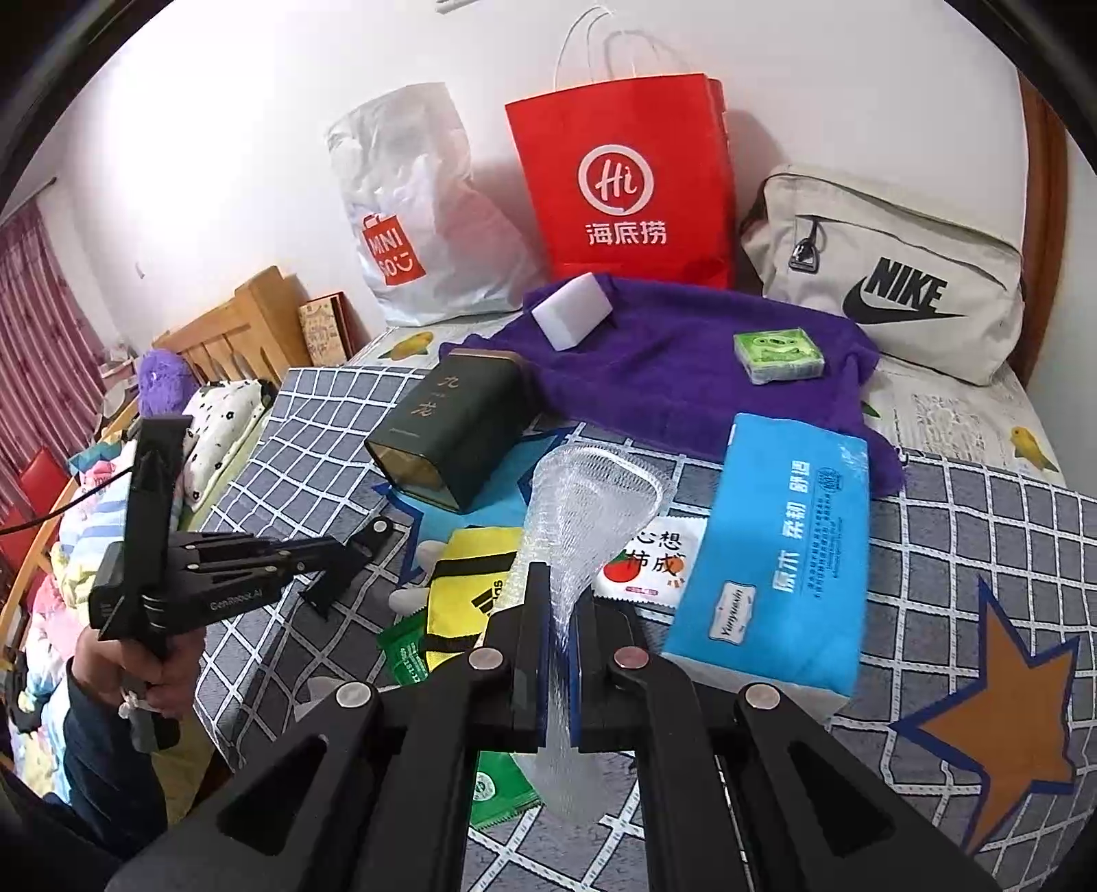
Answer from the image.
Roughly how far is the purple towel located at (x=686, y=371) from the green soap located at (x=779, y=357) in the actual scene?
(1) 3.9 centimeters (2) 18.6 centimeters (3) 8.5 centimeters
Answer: 3
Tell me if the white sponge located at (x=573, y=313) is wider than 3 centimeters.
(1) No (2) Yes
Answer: 2
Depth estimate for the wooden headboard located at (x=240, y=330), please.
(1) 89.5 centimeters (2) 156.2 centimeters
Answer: 1
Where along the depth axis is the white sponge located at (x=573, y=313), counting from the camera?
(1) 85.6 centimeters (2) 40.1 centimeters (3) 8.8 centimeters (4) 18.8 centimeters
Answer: 2
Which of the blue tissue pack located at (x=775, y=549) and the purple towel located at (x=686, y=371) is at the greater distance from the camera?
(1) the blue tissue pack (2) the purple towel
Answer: 2
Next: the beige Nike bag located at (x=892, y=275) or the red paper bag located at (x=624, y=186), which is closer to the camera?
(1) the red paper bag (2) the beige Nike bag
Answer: 2
